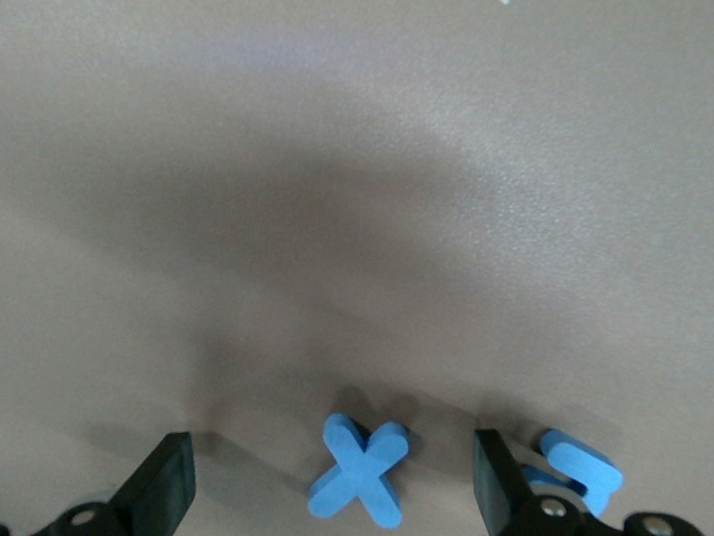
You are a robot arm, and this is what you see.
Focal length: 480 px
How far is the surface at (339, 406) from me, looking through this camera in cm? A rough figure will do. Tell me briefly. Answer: Looks like 14 centimetres.
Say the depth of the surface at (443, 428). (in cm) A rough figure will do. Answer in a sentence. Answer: I'd say 14 centimetres.
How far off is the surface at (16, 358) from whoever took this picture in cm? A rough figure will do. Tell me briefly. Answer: 14 centimetres or so.
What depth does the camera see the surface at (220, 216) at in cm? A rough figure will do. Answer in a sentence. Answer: I'd estimate 14 centimetres.
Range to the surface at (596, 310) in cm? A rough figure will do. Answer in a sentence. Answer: I'd say 13 centimetres.
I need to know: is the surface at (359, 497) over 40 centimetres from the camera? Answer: No
